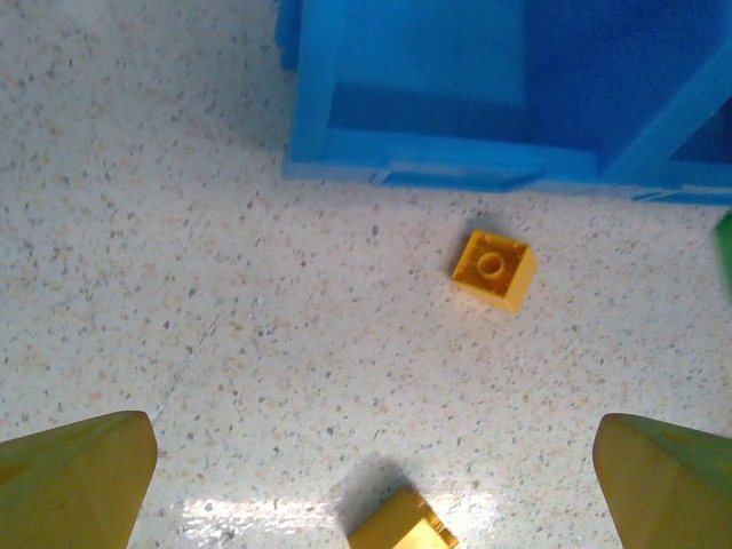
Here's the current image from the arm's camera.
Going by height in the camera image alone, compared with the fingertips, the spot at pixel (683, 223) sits higher.
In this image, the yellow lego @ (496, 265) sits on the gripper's right.
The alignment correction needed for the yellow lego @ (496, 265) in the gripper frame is 6.5 cm to the right and 2.9 cm down.
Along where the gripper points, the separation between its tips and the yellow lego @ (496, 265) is 14.3 cm.
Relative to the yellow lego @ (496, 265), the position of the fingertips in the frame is lower.
